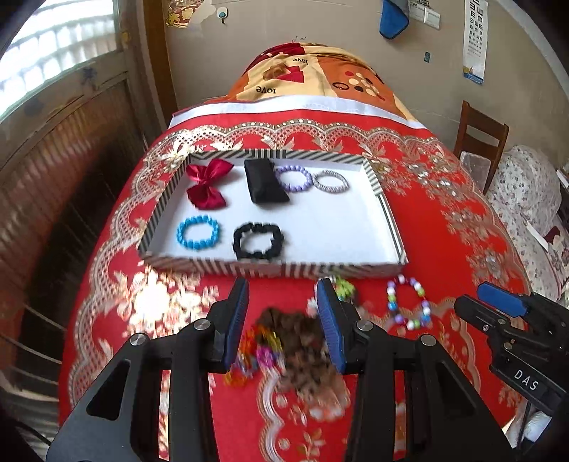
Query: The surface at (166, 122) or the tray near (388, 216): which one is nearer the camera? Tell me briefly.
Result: That's the tray near (388, 216).
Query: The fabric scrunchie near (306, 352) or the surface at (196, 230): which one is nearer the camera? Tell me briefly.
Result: That's the fabric scrunchie near (306, 352).
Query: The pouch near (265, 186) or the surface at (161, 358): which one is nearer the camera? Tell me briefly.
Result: That's the surface at (161, 358).
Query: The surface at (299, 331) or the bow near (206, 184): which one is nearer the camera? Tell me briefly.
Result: That's the surface at (299, 331).
